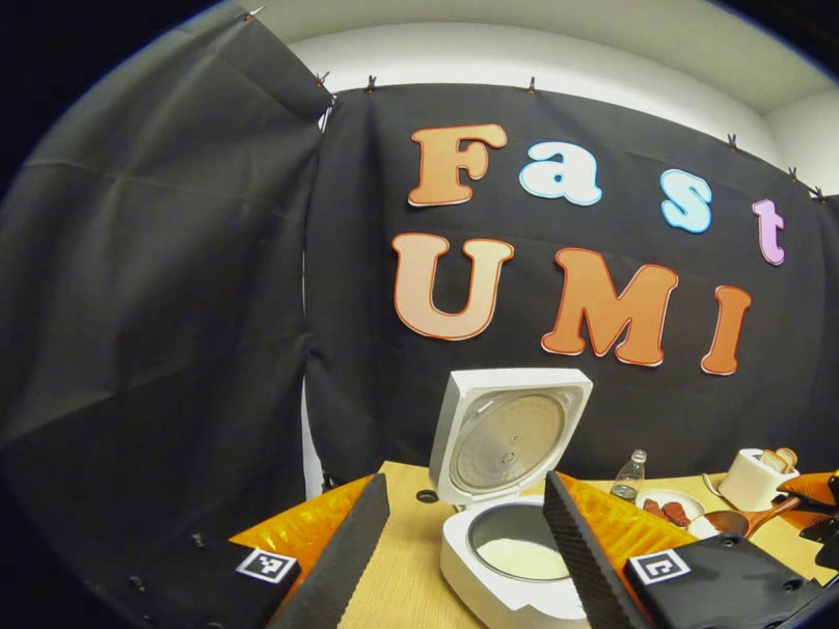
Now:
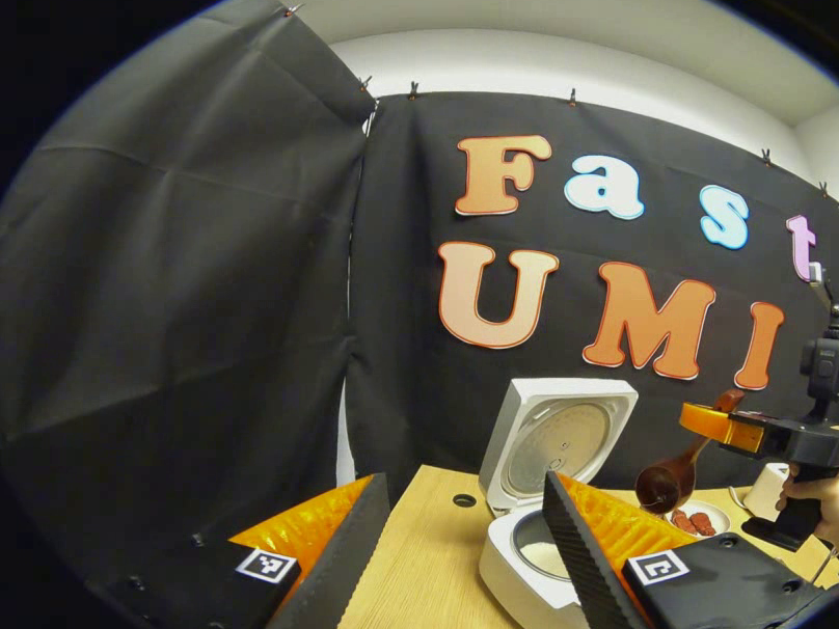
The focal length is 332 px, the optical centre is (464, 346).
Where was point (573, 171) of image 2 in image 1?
[529, 159]
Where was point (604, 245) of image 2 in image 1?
[561, 232]
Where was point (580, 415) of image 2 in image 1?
[529, 407]
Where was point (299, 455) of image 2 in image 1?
[263, 454]
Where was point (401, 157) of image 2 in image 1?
[356, 151]
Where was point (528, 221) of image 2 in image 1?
[482, 210]
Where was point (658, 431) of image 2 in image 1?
[619, 419]
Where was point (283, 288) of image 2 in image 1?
[236, 287]
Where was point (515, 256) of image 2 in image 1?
[469, 246]
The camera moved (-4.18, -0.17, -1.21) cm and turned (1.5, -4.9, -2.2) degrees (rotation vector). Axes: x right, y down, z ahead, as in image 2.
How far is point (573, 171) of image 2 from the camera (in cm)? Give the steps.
Match in image 1: (529, 159)
Lens distortion: too large to triangulate
Estimated depth ≈ 78.8 cm
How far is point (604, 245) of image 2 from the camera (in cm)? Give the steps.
Match in image 1: (561, 232)
Lens distortion: too large to triangulate
Estimated depth ≈ 79.6 cm
